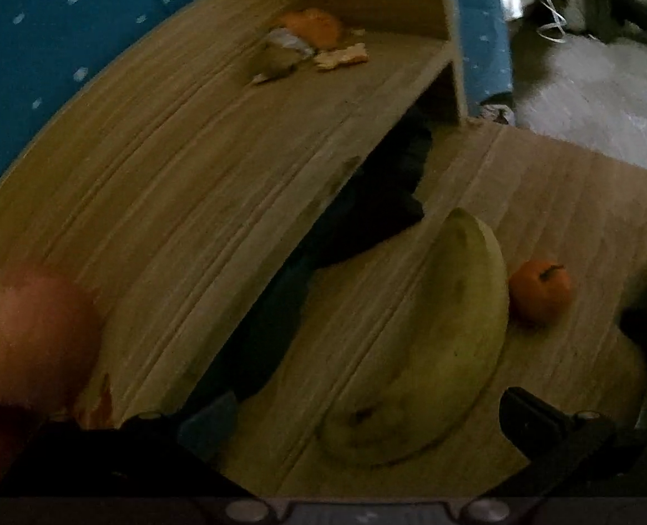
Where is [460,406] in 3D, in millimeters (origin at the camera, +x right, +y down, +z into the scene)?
(53, 56, 148)

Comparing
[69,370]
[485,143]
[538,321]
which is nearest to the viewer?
[69,370]

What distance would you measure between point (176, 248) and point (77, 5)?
0.461 feet

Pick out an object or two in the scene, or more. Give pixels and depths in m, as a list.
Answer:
- apple (27, 332): 0.124 m
- small orange (540, 290): 0.161 m
- yellow-green banana (432, 351): 0.154 m
- raised shelf (232, 152): 0.204 m

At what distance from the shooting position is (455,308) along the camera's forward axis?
0.160m

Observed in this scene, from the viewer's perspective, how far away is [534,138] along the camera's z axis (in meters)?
0.236

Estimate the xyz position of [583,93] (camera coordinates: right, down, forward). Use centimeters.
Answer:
(94.5, -65.7, 122.3)

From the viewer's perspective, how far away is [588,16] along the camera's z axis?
1327mm

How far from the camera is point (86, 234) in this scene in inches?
7.58

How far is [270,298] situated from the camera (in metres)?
0.194

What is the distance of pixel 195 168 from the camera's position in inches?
8.11

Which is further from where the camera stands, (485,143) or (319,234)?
(485,143)

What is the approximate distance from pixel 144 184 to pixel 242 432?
0.142 metres

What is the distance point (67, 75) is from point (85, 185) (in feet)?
0.199

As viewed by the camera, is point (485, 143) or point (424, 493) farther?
point (485, 143)

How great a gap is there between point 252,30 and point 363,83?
86 mm

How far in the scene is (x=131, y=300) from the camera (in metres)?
0.171

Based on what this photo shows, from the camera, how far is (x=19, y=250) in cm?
16.3
